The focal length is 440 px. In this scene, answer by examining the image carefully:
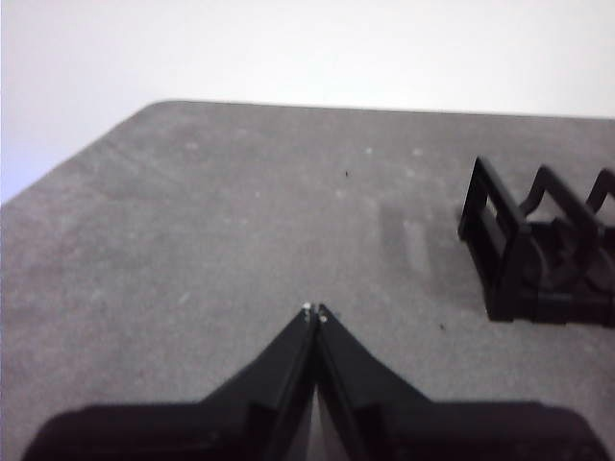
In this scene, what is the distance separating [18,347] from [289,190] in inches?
11.08

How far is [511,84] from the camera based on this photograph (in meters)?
0.725

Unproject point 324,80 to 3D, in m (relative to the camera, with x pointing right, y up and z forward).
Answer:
(0.016, 0.257, 0.744)

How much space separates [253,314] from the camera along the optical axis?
0.310 metres

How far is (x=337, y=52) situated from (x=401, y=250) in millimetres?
458

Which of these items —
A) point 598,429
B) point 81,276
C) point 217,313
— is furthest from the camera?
point 81,276

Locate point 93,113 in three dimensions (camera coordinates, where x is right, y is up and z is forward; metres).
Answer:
(-0.395, 0.210, 0.784)

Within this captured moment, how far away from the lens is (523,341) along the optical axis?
29.6 cm

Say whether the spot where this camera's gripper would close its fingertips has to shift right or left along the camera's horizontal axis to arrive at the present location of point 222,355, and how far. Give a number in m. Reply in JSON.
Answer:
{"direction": "left", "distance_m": 0.060}

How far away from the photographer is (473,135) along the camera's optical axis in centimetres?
64.4

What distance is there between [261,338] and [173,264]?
0.115 m

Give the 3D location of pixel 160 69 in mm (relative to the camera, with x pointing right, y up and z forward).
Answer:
(-260, 274, 743)

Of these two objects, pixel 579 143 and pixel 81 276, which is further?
pixel 579 143

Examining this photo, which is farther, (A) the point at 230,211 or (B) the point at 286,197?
(B) the point at 286,197

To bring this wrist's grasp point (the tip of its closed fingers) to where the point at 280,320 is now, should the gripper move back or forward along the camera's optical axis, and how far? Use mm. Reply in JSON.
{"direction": "forward", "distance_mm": 183}

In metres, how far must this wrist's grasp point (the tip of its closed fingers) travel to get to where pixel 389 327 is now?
0.192

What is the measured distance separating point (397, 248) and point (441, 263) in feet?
0.132

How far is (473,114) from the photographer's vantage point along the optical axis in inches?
29.04

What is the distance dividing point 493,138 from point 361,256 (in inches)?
14.85

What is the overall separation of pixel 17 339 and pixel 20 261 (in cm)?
9.7

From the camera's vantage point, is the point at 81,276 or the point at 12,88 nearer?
the point at 81,276

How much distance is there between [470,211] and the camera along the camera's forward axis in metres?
0.394

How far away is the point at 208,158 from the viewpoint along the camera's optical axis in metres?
0.547

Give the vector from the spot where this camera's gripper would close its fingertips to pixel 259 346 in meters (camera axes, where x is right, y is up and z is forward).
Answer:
(-0.037, -0.046, 0.162)

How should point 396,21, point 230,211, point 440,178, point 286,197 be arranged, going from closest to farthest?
1. point 230,211
2. point 286,197
3. point 440,178
4. point 396,21

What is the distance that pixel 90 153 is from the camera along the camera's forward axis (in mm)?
561

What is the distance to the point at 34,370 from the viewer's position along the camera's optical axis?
267 millimetres
